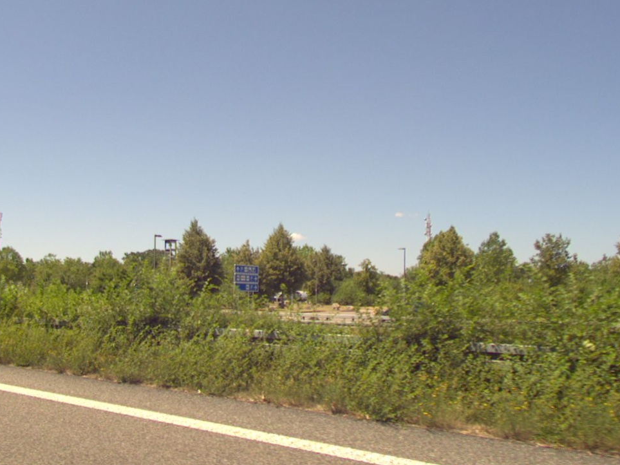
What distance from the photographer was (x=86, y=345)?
35.3 feet

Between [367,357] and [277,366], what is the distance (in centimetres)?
161

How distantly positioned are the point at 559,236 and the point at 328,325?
4143 cm

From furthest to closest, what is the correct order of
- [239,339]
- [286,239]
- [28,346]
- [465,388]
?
[286,239] > [28,346] > [239,339] > [465,388]

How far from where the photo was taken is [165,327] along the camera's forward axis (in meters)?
10.6

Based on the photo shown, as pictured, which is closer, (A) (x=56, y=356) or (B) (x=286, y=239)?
(A) (x=56, y=356)

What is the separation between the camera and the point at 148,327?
10798 mm

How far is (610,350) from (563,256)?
42721mm

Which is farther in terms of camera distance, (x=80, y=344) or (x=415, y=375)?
(x=80, y=344)

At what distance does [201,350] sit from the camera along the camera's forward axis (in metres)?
9.40

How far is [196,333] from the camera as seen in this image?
10.1 metres

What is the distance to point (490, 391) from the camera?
7185mm

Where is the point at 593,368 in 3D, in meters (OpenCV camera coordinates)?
(2.86, 1.37, 7.04)

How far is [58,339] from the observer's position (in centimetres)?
1198

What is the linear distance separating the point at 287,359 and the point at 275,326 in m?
0.73

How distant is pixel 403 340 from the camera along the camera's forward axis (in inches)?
319

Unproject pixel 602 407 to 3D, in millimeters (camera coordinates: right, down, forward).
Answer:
(2549, 1514, 6072)

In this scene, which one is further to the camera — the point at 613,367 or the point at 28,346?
the point at 28,346

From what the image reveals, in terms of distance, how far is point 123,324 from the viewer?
36.5 ft

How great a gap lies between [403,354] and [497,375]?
1.10m

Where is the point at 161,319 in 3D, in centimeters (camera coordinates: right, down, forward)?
(-257, 145, 1081)

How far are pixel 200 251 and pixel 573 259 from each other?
3287 cm

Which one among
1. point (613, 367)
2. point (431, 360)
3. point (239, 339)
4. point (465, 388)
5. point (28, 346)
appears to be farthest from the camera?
point (28, 346)
